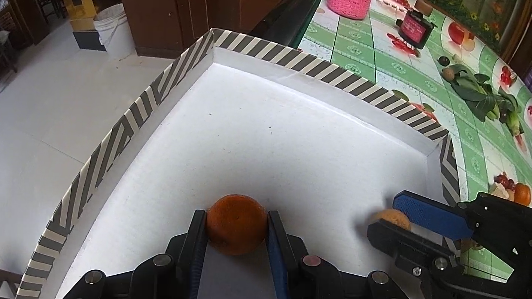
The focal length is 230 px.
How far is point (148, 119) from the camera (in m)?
0.145
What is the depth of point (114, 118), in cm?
117.3
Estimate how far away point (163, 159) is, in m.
0.146
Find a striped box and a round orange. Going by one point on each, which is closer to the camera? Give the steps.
Striped box: pixel (149, 102), depth ~ 13.7 cm
Round orange: pixel (236, 224), depth ~ 10.5 cm
Comparison: 10.5 < 13.7
Closer: round orange
